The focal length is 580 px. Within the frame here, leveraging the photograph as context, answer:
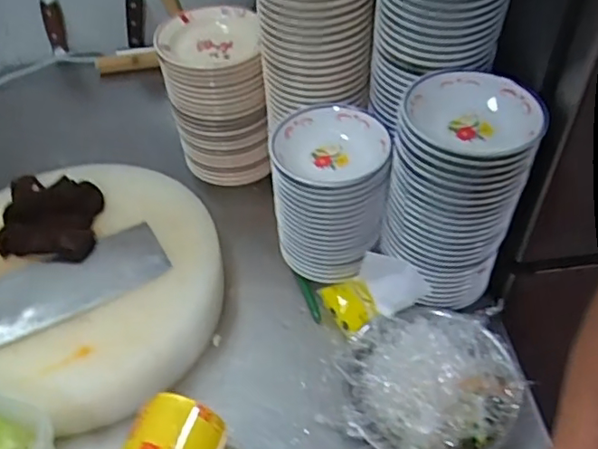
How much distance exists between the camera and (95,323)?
0.645m

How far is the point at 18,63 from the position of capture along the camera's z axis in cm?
112.0

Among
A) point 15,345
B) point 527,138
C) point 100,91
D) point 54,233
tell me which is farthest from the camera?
point 100,91

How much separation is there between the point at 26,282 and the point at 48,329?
75 millimetres

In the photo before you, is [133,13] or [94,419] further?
[133,13]

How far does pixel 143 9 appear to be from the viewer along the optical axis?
1115 mm

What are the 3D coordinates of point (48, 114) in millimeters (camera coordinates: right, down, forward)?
(-483, -212, 1114)

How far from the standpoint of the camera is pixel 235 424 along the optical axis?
0.633 metres

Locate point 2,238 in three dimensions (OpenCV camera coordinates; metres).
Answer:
(-0.358, 0.017, 0.698)

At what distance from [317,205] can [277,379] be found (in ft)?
0.685

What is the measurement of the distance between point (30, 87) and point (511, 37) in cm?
87.4

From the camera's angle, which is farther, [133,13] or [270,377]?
[133,13]

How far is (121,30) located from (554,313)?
3.097 feet

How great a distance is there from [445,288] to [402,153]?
174 mm

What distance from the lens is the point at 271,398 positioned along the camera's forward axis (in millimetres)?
653

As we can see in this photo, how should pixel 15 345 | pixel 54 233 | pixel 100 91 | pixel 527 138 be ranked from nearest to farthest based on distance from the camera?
pixel 527 138 → pixel 15 345 → pixel 54 233 → pixel 100 91

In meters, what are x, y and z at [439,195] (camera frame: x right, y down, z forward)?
(0.142, -0.030, 0.584)

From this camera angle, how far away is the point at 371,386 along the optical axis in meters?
0.591

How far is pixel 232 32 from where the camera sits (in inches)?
31.25

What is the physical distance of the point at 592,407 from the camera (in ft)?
1.357

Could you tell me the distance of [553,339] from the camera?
2.601 feet

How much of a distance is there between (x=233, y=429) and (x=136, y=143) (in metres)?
0.736
